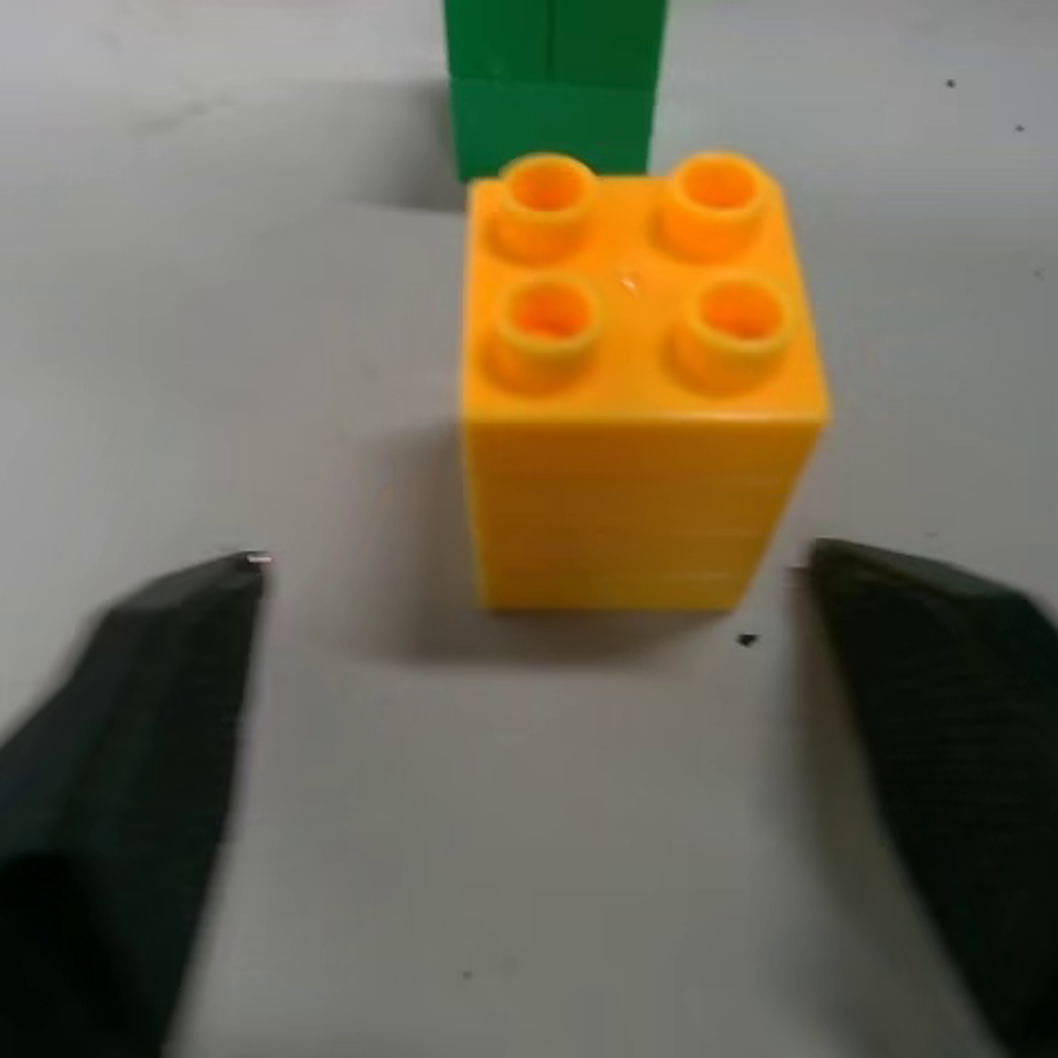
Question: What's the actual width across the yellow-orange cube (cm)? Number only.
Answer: 3.3

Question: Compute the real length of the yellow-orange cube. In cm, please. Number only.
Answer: 4.8

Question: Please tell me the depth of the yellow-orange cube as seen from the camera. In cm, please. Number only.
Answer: 7.9

